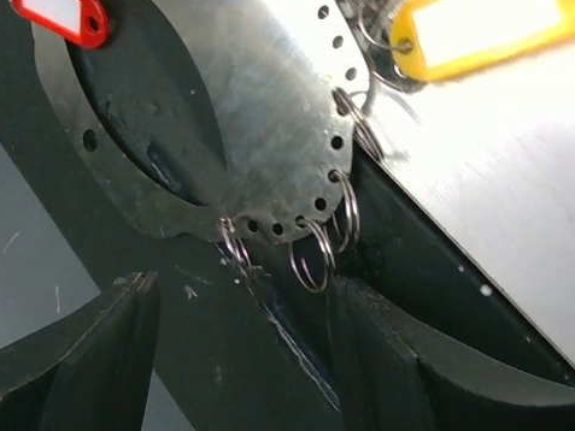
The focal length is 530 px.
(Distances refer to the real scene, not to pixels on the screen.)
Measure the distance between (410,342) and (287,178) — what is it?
82 mm

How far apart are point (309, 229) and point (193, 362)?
0.269 feet

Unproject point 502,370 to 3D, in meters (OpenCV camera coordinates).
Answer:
(0.031, 0.023, 0.079)

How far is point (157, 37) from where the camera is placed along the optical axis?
18.6cm

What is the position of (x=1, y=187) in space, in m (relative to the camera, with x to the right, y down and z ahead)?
(-0.149, -0.015, 0.263)

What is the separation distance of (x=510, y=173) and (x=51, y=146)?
0.628 feet

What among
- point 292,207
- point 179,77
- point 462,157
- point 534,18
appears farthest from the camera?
point 179,77

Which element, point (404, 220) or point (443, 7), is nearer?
point (443, 7)

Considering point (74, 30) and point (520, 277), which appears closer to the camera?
point (520, 277)

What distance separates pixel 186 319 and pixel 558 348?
0.127 metres

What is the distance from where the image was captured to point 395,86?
0.465 feet

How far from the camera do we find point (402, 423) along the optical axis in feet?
0.271

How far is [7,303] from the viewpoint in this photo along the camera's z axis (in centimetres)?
28.3

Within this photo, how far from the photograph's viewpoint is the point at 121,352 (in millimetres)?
105

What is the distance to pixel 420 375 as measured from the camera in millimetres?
77

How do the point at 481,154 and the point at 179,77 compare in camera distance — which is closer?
the point at 481,154

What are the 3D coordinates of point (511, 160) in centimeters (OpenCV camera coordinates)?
(5.4, -1.3, 13.0)

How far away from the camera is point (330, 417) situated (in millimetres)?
172

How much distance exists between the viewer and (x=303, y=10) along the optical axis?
151 millimetres

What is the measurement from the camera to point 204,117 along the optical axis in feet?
0.600

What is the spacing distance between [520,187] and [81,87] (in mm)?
166

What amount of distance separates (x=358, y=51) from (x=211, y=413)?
14.5 cm

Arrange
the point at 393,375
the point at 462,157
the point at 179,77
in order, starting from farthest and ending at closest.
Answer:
the point at 179,77 > the point at 462,157 > the point at 393,375
